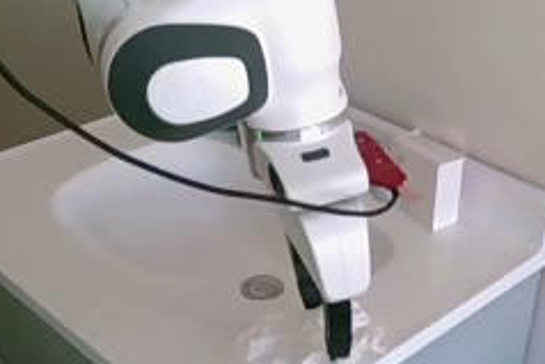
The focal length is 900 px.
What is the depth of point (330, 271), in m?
0.675
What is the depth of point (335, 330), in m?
0.763
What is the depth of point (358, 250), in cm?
67.5
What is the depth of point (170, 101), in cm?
61.5
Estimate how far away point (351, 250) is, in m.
0.673
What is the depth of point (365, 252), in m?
0.677
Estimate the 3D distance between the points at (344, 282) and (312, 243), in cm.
4.2
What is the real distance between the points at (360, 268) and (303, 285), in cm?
16.8
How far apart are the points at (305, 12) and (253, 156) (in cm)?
12.2
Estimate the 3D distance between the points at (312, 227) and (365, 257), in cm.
4.8
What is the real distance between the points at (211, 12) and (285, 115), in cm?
9.2
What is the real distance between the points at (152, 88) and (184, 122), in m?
0.032
